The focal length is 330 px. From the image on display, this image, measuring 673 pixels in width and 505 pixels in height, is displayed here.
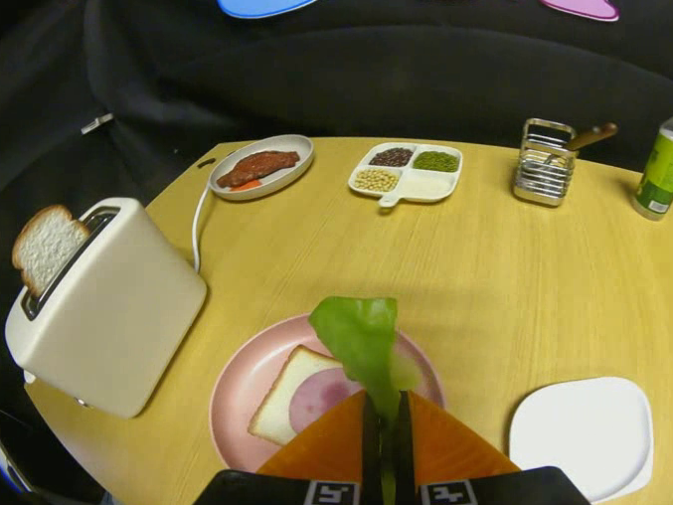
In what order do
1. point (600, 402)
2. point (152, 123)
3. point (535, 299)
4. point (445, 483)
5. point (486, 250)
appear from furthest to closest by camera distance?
1. point (152, 123)
2. point (486, 250)
3. point (535, 299)
4. point (600, 402)
5. point (445, 483)

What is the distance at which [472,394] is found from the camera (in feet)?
0.786

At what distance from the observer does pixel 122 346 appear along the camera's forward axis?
262 mm

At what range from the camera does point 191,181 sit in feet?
2.264

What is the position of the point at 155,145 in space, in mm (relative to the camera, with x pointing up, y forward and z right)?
(384, 865, -585)

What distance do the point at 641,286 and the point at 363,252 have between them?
351mm

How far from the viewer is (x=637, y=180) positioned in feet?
1.269

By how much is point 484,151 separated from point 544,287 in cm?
35.2

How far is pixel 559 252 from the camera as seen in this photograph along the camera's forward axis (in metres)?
0.326

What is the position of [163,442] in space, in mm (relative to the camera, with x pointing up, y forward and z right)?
(-223, 254, -199)

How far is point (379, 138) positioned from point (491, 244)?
0.398 meters

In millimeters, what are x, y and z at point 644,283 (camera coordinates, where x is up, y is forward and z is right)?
(-38, 254, 358)

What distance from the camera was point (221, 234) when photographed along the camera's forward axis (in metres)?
0.496

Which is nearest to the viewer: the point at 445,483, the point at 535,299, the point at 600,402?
the point at 445,483

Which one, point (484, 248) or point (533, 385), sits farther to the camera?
point (484, 248)

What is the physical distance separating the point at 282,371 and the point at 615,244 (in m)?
0.432

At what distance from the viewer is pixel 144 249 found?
0.942 ft

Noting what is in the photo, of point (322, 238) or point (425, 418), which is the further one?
point (322, 238)

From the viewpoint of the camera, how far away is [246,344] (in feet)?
0.947

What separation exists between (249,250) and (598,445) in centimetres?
48.7

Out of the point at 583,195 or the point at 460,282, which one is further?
the point at 583,195

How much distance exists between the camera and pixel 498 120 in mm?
523

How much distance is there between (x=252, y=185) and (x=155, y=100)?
0.580 meters
